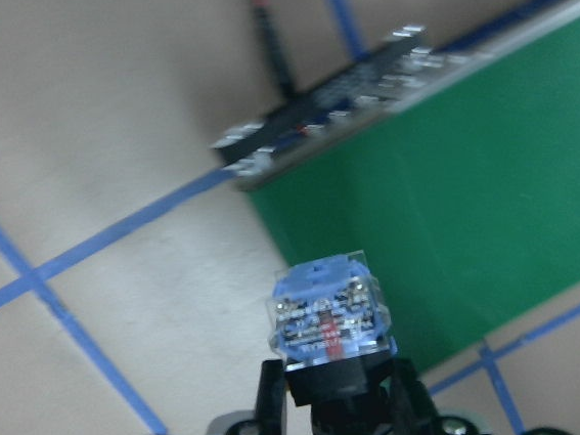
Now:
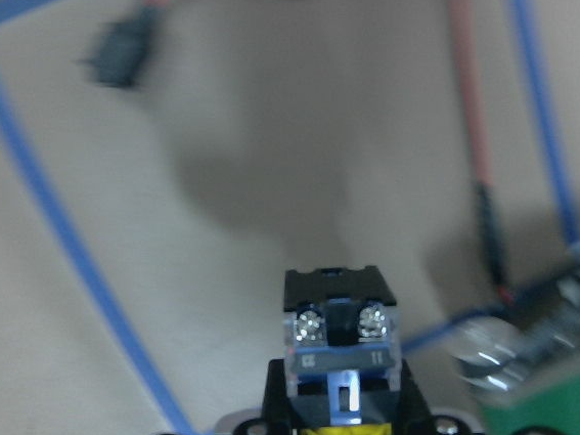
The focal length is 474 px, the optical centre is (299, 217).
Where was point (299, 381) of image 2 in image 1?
moved
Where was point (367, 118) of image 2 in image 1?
out of view
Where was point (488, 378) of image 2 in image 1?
[240, 161]
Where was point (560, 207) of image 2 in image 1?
[341, 25]
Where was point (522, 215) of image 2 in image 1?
[305, 35]
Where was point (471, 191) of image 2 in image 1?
[251, 13]
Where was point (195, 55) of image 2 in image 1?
out of view
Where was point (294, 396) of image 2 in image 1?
moved
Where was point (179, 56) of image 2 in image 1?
out of view
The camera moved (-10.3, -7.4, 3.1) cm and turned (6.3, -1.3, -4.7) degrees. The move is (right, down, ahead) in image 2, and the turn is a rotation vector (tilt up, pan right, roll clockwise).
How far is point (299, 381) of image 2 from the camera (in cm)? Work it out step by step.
Same point in image 1: it moved, so can't triangulate
Depth by eye ≈ 12.3 cm
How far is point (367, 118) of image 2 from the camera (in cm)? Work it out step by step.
Same point in image 1: out of view, so can't triangulate
Depth by eye ≈ 23.6 cm
